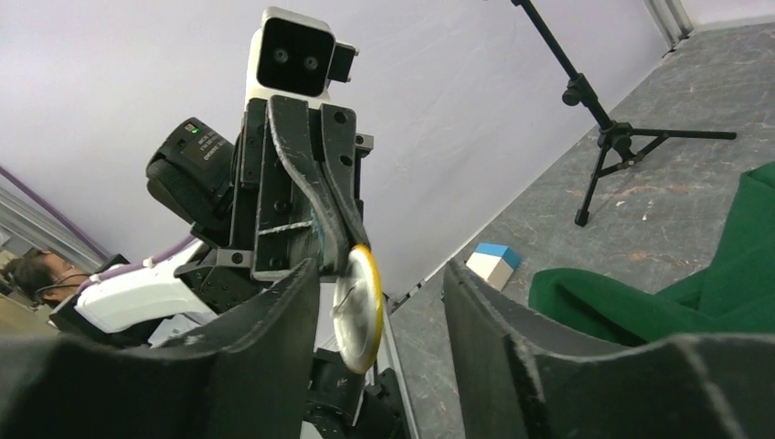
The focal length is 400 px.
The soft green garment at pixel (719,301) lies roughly 0.340 meters from the fingertips.
